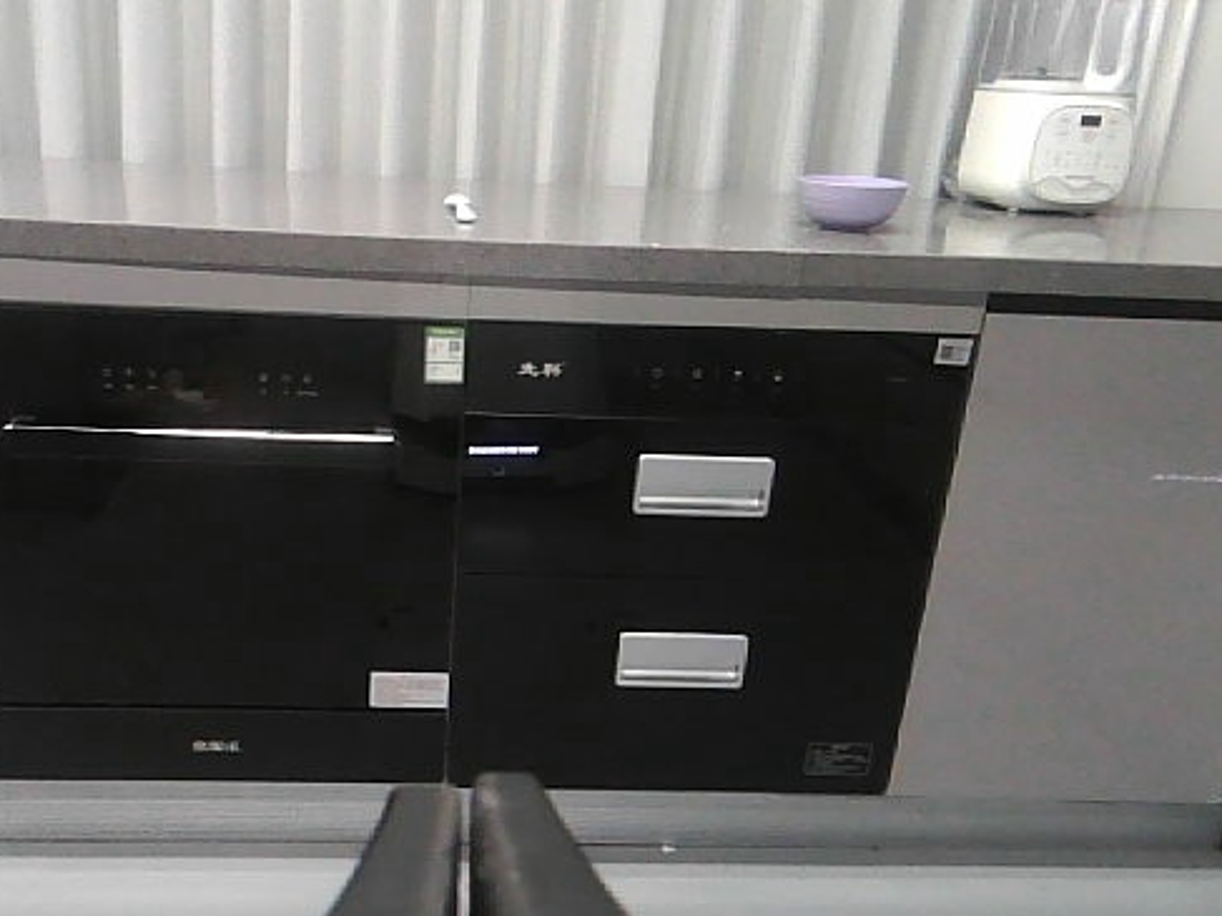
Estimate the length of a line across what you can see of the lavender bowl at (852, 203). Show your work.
True span ≈ 10.8 cm
Endpoints: (804, 203), (899, 203)
Span in the image = 899 − 804 = 95 px
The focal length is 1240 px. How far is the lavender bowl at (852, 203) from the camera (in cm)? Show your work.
Distance from the camera = focal length × true span ÷ span in the image = 1240 × 10.8 ÷ 95 = 141.0 cm
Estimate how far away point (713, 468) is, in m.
1.45
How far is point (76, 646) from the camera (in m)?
1.54
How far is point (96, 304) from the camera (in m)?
1.36
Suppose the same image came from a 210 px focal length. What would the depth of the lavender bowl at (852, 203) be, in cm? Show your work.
Distance from the camera = focal length × true span ÷ span in the image = 210 × 10.8 ÷ 95 = 23.9 cm
